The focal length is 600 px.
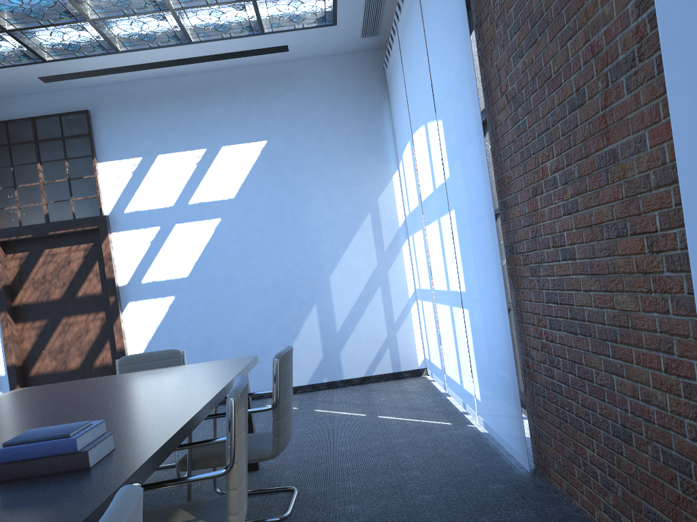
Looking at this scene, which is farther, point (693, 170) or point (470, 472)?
point (470, 472)

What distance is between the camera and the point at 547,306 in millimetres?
3010

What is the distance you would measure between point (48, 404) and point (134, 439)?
1.53 metres

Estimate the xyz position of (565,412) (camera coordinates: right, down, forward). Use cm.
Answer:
(107, 63, 296)

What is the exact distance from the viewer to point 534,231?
9.99 ft

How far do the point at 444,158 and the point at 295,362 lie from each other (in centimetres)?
358

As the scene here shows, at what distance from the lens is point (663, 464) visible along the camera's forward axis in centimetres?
208

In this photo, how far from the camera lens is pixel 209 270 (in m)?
7.25

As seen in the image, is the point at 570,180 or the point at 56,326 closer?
the point at 570,180

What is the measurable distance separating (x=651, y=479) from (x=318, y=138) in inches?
230

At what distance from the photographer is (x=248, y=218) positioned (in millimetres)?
7256

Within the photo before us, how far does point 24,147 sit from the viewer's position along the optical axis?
715 centimetres

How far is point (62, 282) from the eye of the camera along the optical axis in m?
7.26

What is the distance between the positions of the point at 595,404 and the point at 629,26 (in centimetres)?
150

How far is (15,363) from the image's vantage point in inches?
281

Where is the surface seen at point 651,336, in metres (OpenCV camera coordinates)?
(1.03, 0.18, 2.04)

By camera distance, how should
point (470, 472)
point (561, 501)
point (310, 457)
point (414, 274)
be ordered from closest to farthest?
point (561, 501)
point (470, 472)
point (310, 457)
point (414, 274)

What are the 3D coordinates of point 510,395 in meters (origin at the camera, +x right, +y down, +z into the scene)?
(0.98, 0.67, 3.65)

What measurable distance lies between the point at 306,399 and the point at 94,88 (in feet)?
14.7

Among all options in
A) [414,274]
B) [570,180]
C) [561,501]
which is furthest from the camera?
[414,274]

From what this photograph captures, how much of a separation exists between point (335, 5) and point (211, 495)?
4711 millimetres

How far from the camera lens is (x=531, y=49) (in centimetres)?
275
